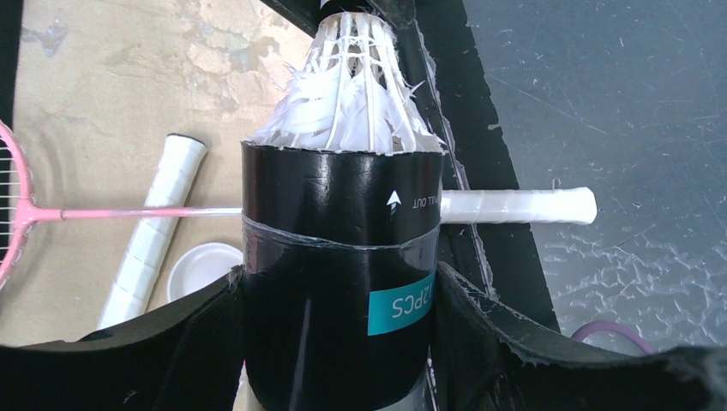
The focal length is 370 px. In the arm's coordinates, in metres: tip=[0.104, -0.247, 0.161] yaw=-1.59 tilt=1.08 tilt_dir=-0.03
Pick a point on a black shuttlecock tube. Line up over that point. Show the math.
Black shuttlecock tube: at (341, 207)
Spot straight below the gripper: (349, 271)
Error right in the picture ~ -0.001 m
Error up in the picture ~ 0.010 m
Picture right, in the arm's axes = (cos(yaw), sin(yaw)) = (cos(-1.59), sin(-1.59)) = (-0.019, -1.000)
Picture up, in the arm's axes = (-sin(yaw), cos(yaw)) = (1.000, -0.019)
Move = error right * picture right + error up * picture up = -0.001 * (-0.019, -1.000) + 0.010 * (1.000, -0.019) = (0.010, 0.001) m
New position = tip + move = (0.104, -0.247) + (0.010, 0.001) = (0.114, -0.246) m
Distance to move = sqrt(0.010**2 + 0.001**2) = 0.010 m
Lined up before moving (within 0.02 m)? 0.010 < 0.02, so yes
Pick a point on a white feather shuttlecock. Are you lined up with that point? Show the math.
White feather shuttlecock: at (346, 110)
Spot straight below the gripper: (349, 271)
Error right in the picture ~ -0.001 m
Error up in the picture ~ 0.039 m
Picture right, in the arm's axes = (cos(yaw), sin(yaw)) = (cos(-1.59), sin(-1.59)) = (-0.019, -1.000)
Picture up, in the arm's axes = (-sin(yaw), cos(yaw)) = (1.000, -0.019)
Move = error right * picture right + error up * picture up = -0.001 * (-0.019, -1.000) + 0.039 * (1.000, -0.019) = (0.039, 0.000) m
New position = tip + move = (0.104, -0.247) + (0.039, 0.000) = (0.143, -0.247) m
Distance to move = sqrt(0.039**2 + 0.000**2) = 0.039 m
Lined up (within 0.02 m)? 0.039 >= 0.02, so no
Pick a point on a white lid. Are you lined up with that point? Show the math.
White lid: at (205, 263)
Spot straight below the gripper: (349, 271)
Error right in the picture ~ -0.116 m
Error up in the picture ~ 0.017 m
Picture right, in the arm's axes = (cos(yaw), sin(yaw)) = (cos(-1.59), sin(-1.59)) = (-0.019, -1.000)
Picture up, in the arm's axes = (-sin(yaw), cos(yaw)) = (1.000, -0.019)
Move = error right * picture right + error up * picture up = -0.116 * (-0.019, -1.000) + 0.017 * (1.000, -0.019) = (0.019, 0.116) m
New position = tip + move = (0.104, -0.247) + (0.019, 0.116) = (0.123, -0.131) m
Distance to move = sqrt(0.019**2 + 0.116**2) = 0.118 m
Lined up (within 0.02 m)? 0.118 >= 0.02, so no
